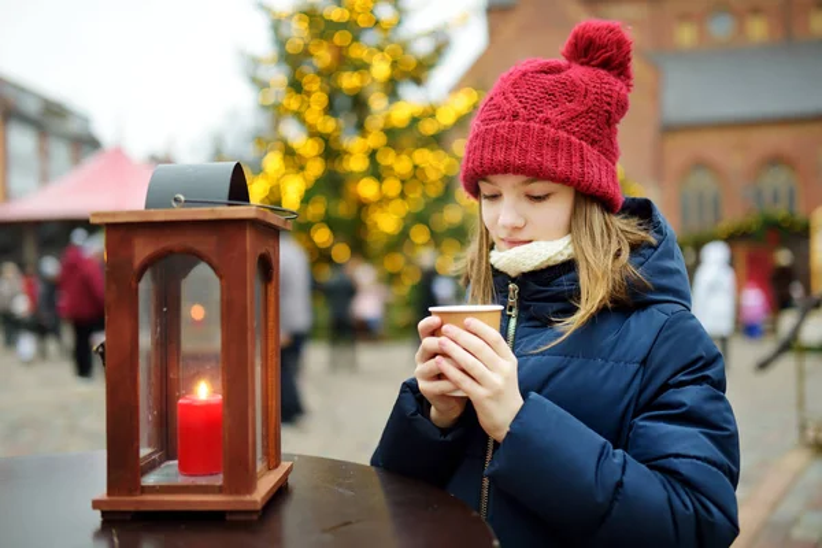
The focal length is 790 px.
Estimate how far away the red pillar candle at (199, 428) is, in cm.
119.6
